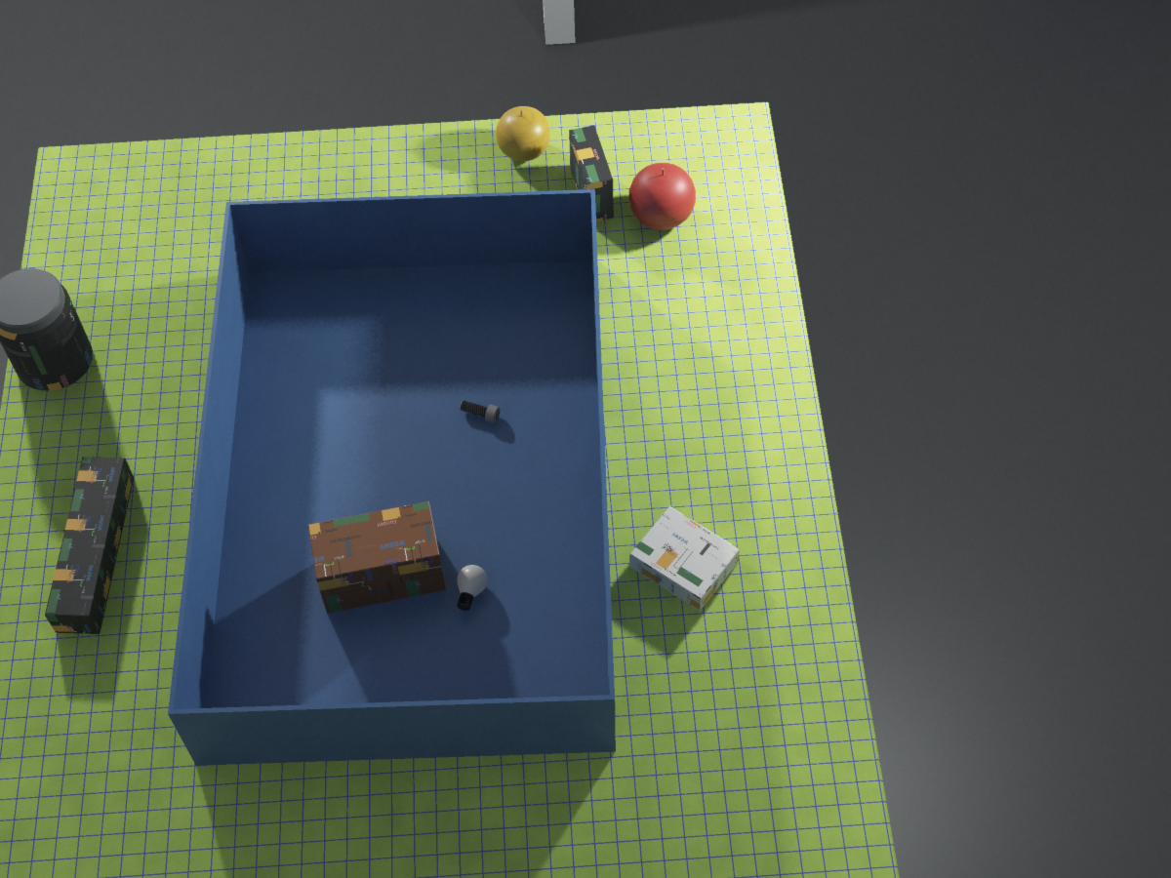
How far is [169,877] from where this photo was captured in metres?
1.576

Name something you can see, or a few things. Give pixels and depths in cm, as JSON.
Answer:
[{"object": "box", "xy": [591, 169], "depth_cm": 194.4}]

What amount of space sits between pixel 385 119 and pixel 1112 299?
4.604 feet

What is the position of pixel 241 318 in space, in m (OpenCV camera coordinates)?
(-0.381, -0.133, 1.901)

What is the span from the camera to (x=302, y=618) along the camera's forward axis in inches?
67.52

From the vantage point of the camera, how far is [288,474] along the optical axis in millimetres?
1807

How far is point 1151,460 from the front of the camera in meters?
2.871

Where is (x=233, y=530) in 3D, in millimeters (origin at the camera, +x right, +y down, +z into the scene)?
(-363, 94, 1772)

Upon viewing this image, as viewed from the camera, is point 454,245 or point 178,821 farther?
point 454,245

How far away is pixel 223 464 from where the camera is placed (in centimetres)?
178.4

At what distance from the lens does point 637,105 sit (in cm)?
333.5

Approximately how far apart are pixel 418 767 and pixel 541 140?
0.768 m

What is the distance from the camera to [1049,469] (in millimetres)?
2866

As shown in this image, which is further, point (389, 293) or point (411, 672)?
point (389, 293)

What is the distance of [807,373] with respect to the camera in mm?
1869

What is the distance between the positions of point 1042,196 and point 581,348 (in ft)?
5.234

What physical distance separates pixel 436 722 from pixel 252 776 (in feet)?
0.658

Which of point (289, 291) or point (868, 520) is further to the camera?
point (868, 520)
